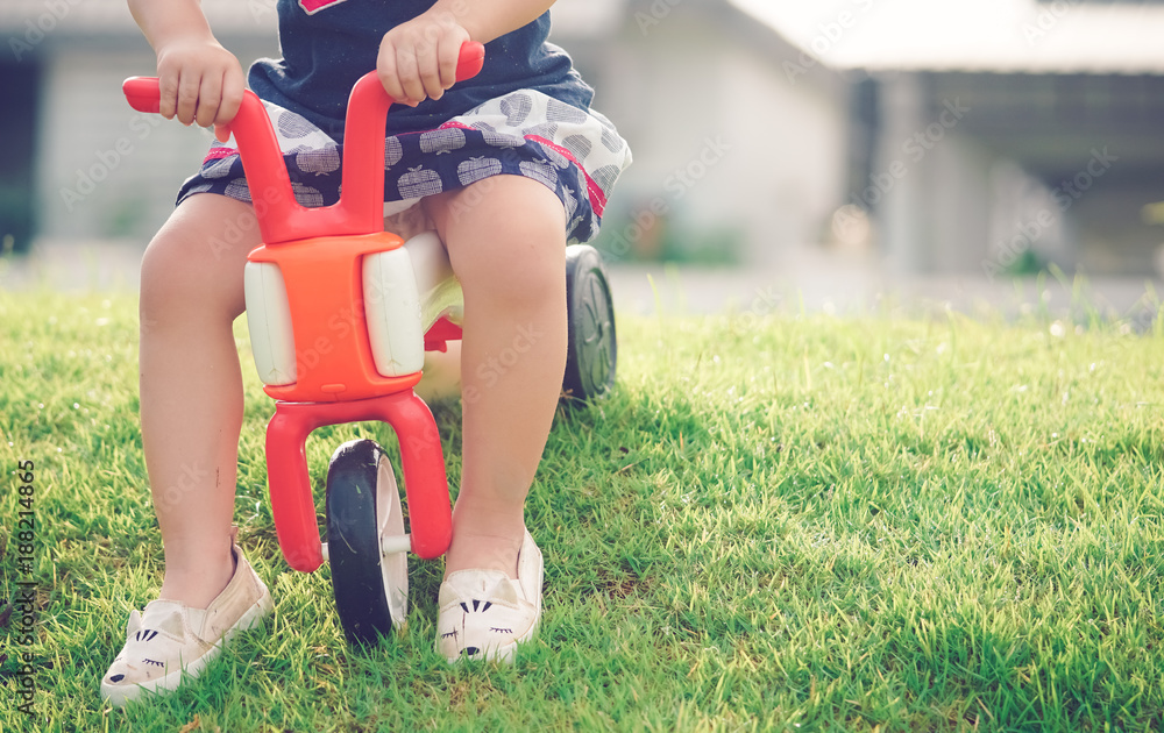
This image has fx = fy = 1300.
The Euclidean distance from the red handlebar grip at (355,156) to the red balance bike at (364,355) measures 6.3 inches.
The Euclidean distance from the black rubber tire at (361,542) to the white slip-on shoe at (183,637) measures 7.5 inches.
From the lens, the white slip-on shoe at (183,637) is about 43.6 inches away.
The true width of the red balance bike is 11.4 inches.
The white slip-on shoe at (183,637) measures 2.7 inches across.
